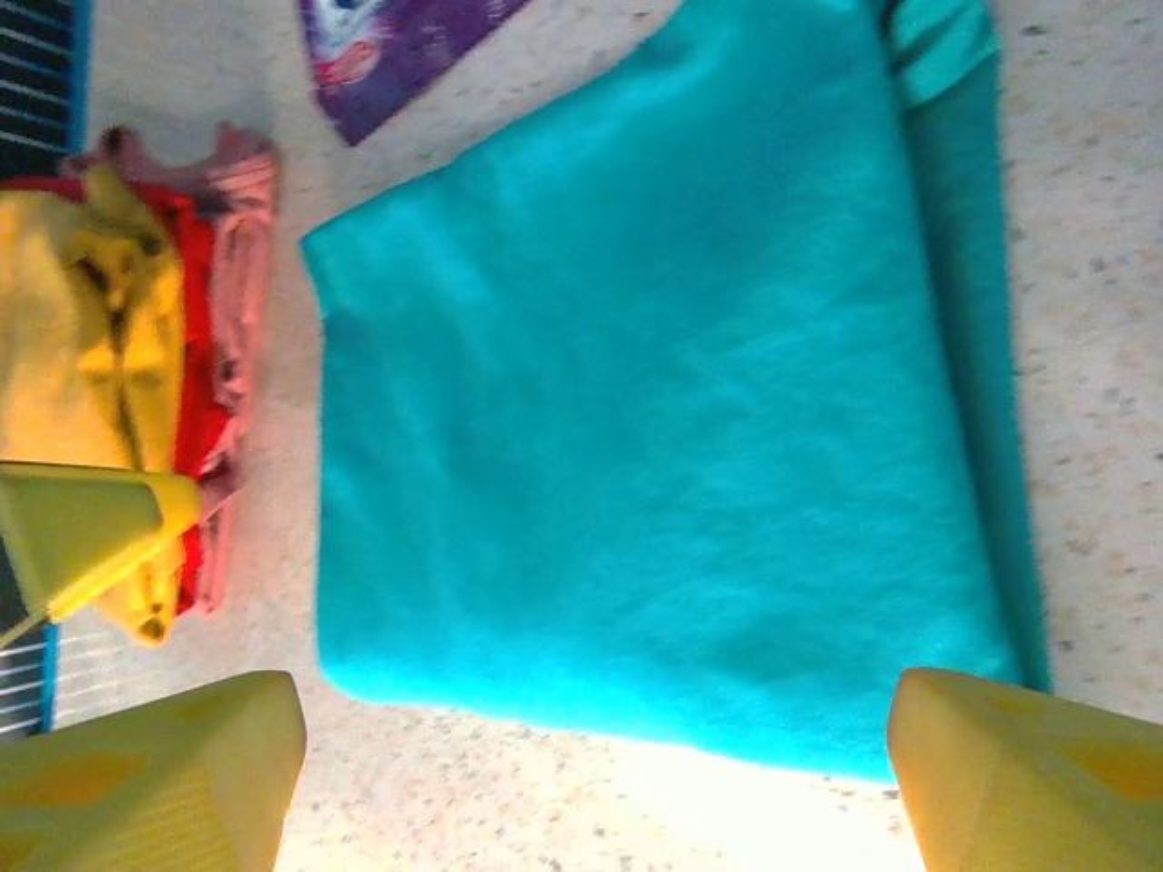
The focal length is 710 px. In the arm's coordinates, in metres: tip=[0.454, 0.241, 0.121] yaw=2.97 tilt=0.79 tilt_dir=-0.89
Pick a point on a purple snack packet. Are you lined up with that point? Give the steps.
Purple snack packet: at (377, 53)
Where the gripper would land if it went straight down: (810, 607)
Gap right in the image ≈ -0.171 m
Gap up in the image ≈ 0.193 m
Image right, in the arm's axes = (cos(yaw), sin(yaw)) = (cos(2.97), sin(2.97)) = (-0.985, 0.171)
Image up, in the arm's axes = (-sin(yaw), cos(yaw)) = (-0.171, -0.985)
Move = gap right · image right + gap up · image up = -0.171 · (-0.985, 0.171) + 0.193 · (-0.171, -0.985) = (0.135, -0.219) m
Target = tip + move = (0.454, 0.241) + (0.135, -0.219) = (0.589, 0.022) m
Distance to move = √(0.135² + (-0.219)²) = 0.257 m
Lined up (within 0.02 m)? 0.257 ≥ 0.02, so no
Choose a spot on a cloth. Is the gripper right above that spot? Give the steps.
Cloth: at (667, 389)
Where the gripper would land if it went straight down: (810, 607)
Gap right in the image ≈ -0.033 m
Gap up in the image ≈ 0.049 m
Image right, in the arm's axes = (cos(yaw), sin(yaw)) = (cos(2.97), sin(2.97)) = (-0.985, 0.171)
Image up, in the arm's axes = (-sin(yaw), cos(yaw)) = (-0.171, -0.985)
Move = gap right · image right + gap up · image up = -0.033 · (-0.985, 0.171) + 0.049 · (-0.171, -0.985) = (0.024, -0.054) m
Target = tip + move = (0.454, 0.241) + (0.024, -0.054) = (0.478, 0.187) m
Distance to move = √(0.024² + (-0.054)²) = 0.059 m
Lined up (within 0.02 m)? 0.059 ≥ 0.02, so no
